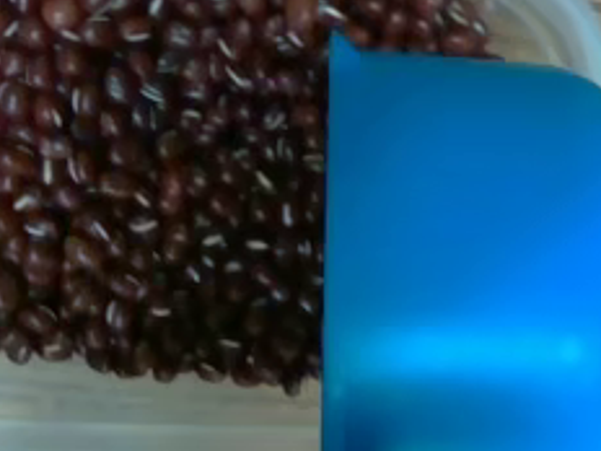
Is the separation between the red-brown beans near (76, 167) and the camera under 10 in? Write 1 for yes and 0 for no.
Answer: 1
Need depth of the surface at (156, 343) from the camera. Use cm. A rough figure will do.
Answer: It's about 18 cm away.
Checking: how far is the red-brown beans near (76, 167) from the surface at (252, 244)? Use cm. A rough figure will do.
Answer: It's about 4 cm.
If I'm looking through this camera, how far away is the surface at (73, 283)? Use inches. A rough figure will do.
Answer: 7 in or so.
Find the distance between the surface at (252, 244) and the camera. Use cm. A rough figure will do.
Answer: Roughly 18 cm.
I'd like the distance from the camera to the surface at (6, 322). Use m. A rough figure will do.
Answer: About 0.18 m from the camera.
